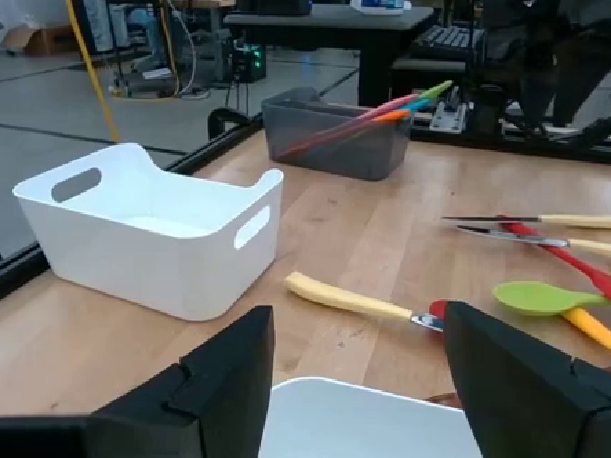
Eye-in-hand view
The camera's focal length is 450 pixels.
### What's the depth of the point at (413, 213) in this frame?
49 cm, roughly.

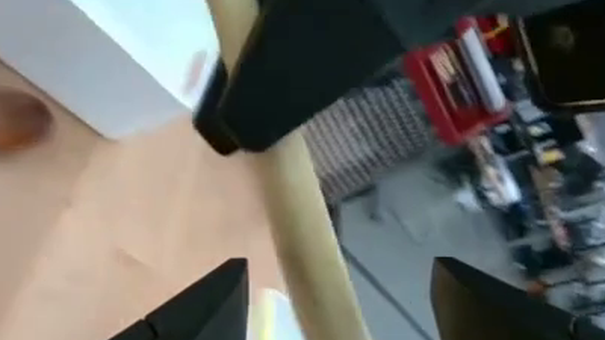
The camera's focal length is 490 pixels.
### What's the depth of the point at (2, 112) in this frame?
30 cm, roughly.

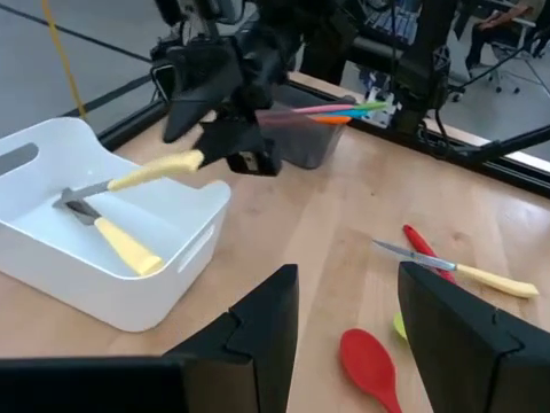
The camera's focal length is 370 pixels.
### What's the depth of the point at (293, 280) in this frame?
9 cm, roughly.

